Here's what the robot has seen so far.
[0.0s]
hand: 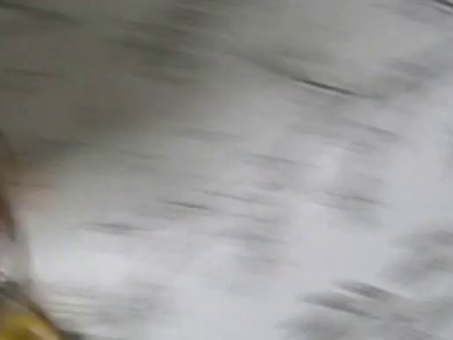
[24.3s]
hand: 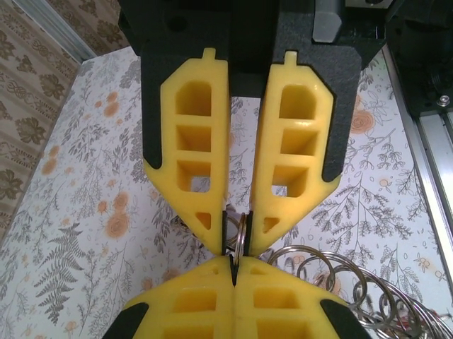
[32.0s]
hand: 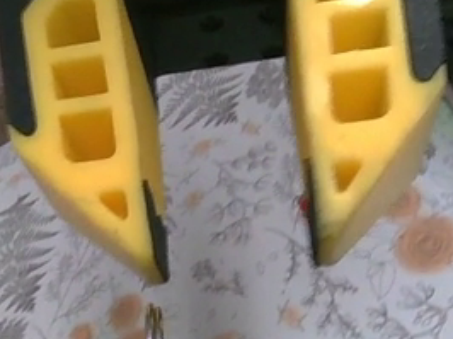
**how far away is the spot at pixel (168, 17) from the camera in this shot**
Looks like 17.6 cm.

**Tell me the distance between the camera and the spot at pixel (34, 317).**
Close to 51.4 cm.

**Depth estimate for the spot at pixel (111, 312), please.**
Depth: 48.1 cm.

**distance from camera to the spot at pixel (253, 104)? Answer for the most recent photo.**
Its depth is about 57.5 cm.

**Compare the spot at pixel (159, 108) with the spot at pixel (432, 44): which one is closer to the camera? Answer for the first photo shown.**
It looks like the spot at pixel (159, 108) is nearer.

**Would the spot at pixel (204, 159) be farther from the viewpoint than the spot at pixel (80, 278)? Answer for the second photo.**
no

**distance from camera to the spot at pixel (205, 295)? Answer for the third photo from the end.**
It's about 13.3 cm away.

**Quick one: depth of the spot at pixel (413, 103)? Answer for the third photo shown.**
Roughly 12.5 cm.

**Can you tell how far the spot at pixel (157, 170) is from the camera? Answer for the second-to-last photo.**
The spot at pixel (157, 170) sits about 8.6 cm away.

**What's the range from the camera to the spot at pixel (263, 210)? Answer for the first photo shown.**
The camera is 13.3 cm from the spot at pixel (263, 210).

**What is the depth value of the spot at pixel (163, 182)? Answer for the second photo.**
8.7 cm.

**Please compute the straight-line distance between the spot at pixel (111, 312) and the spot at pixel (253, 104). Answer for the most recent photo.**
Around 21.4 cm.

